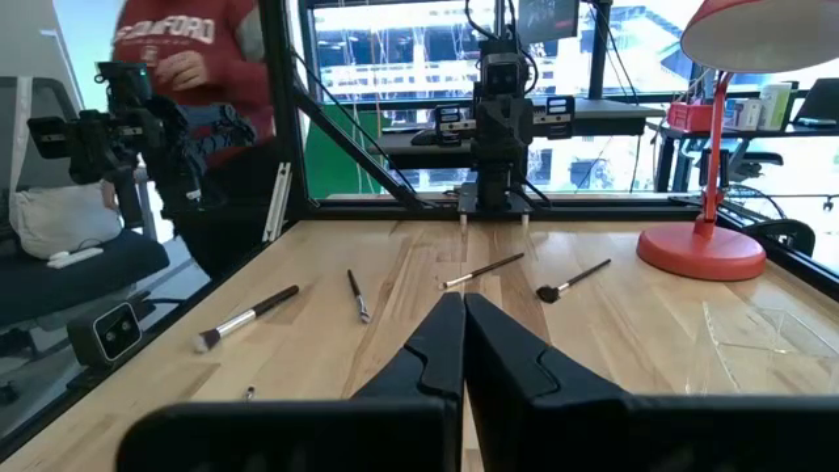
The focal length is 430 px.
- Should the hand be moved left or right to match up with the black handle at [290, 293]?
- I'm going with left.
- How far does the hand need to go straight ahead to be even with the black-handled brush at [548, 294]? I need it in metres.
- The black-handled brush at [548, 294] is 0.342 m ahead.
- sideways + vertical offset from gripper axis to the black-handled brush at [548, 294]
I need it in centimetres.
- You'd move 12.8 cm to the right and 18.0 cm down.
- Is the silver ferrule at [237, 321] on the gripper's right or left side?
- Pretty sure it's left.
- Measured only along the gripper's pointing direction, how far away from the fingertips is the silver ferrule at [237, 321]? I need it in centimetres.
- It's 29.0 cm.
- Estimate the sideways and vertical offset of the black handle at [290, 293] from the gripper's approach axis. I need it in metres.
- In the end effector's frame, pointing the fingers straight at the black handle at [290, 293] calls for a shift of 0.176 m to the left and 0.187 m down.
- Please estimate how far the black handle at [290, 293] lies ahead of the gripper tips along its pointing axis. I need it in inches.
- Something like 14.0 in.
